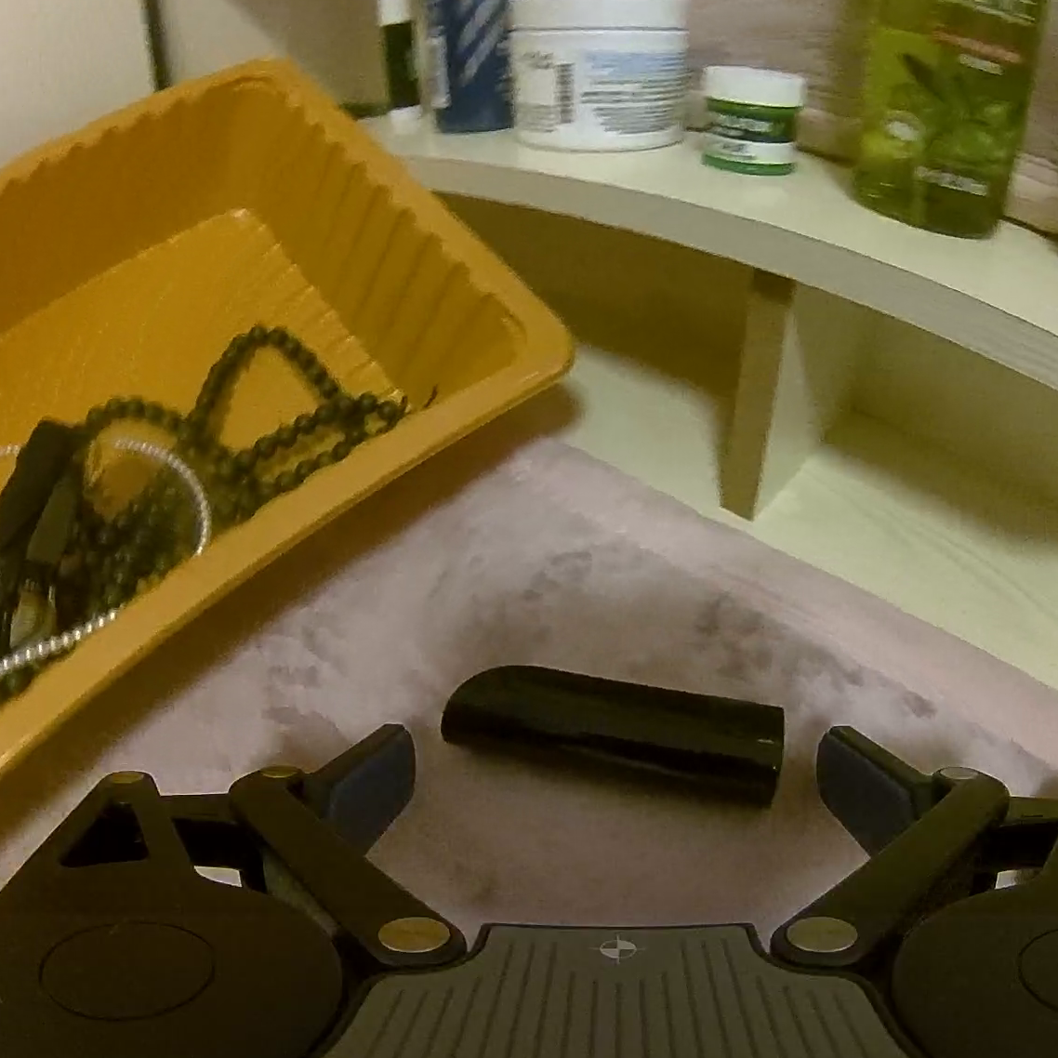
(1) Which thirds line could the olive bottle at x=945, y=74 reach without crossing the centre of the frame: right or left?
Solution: right
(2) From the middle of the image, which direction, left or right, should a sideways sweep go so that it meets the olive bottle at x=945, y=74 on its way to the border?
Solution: right
